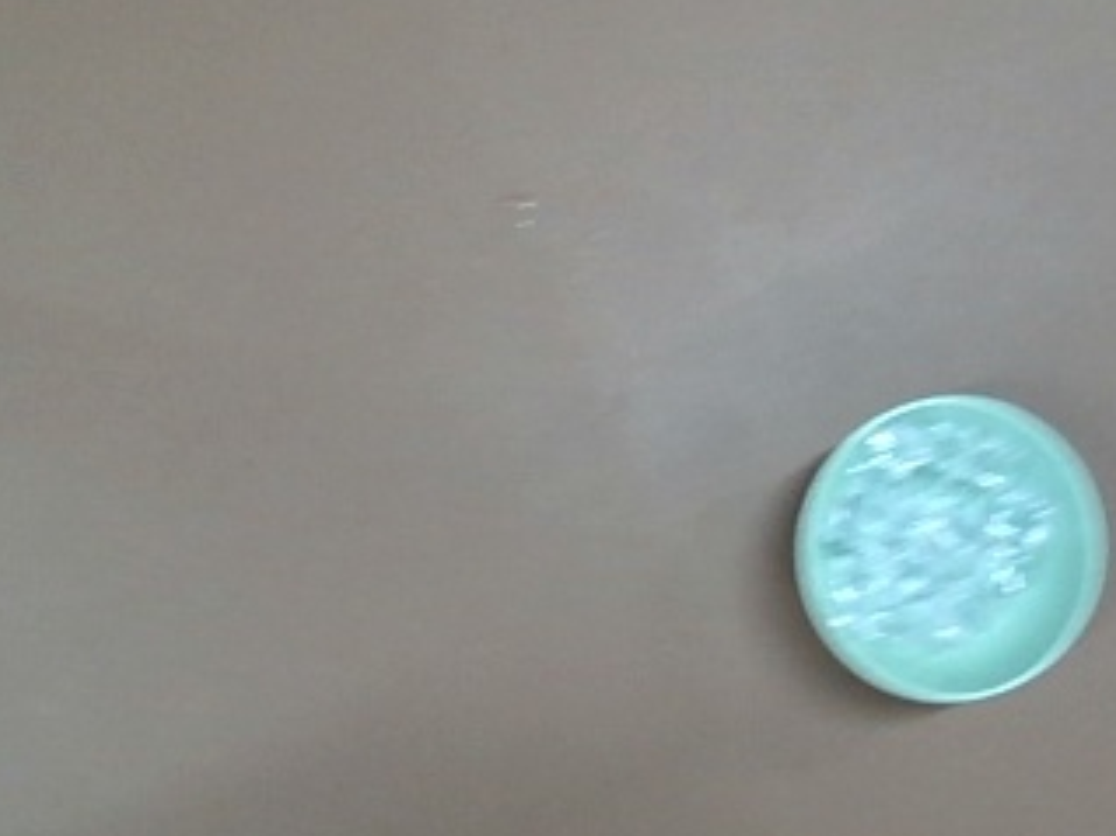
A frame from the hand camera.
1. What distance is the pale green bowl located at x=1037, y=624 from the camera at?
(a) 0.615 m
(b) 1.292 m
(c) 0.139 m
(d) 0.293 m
(a)
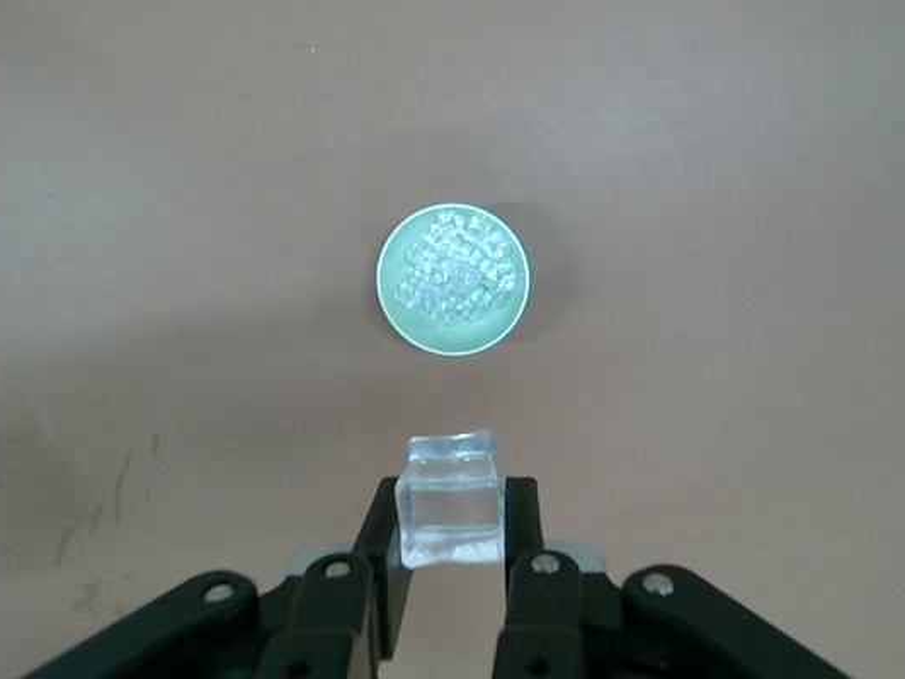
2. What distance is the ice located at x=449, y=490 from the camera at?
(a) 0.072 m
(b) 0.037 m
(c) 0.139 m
(c)
